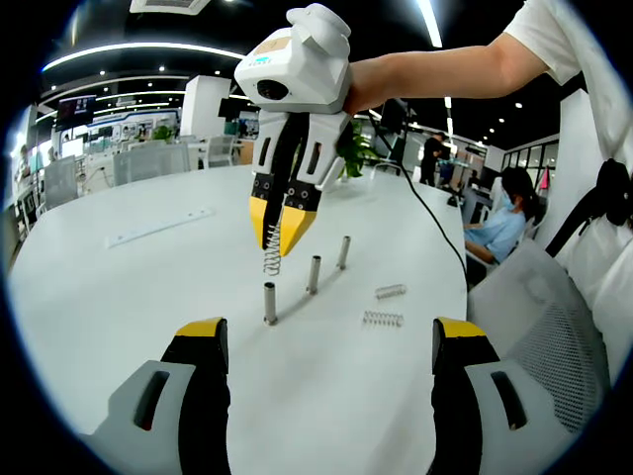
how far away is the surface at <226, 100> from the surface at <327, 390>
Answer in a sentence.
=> The surface at <226, 100> lies at a distance from the surface at <327, 390> of about 429.9 centimeters.
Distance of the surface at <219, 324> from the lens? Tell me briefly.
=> The depth of the surface at <219, 324> is 9.0 centimeters.
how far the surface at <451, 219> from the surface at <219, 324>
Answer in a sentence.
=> The Euclidean distance from the surface at <451, 219> to the surface at <219, 324> measures 93.2 centimeters.
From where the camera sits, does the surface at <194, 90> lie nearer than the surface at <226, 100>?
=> no
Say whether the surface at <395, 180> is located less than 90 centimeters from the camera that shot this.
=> no
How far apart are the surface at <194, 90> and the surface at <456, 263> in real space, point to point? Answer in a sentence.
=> The surface at <194, 90> and the surface at <456, 263> are 633.6 centimeters apart.
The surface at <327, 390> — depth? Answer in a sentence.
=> The image puts the surface at <327, 390> at a depth of 15.9 centimeters.
